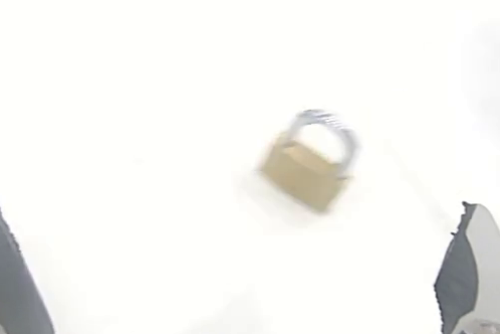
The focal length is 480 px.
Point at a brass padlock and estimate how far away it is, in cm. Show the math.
Location: (305, 171)
Edges: (279, 134), (347, 179)
Size in pixels = √((347 − 279)² + (179 − 134)²) = 82 px
True size ≈ 4.2 cm
Distance from the camera = focal length × true size ÷ size in pixels = 480 × 4.2 ÷ 82 = 24.6 cm
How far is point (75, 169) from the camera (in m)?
0.250
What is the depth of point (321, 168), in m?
0.243
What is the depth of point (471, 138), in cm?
31.5
